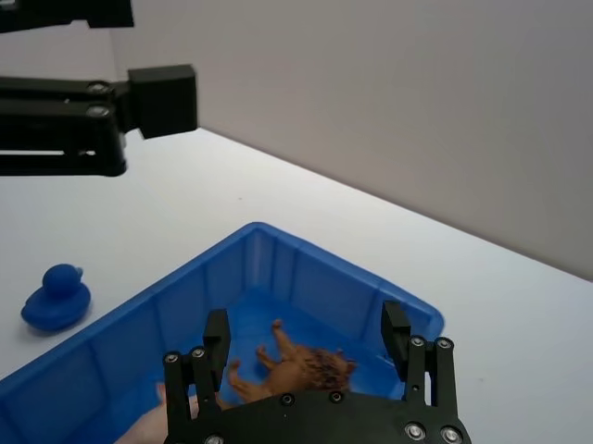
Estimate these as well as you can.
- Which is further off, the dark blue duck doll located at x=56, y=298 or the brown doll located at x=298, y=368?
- the dark blue duck doll
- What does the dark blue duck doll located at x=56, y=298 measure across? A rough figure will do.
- ~4 cm
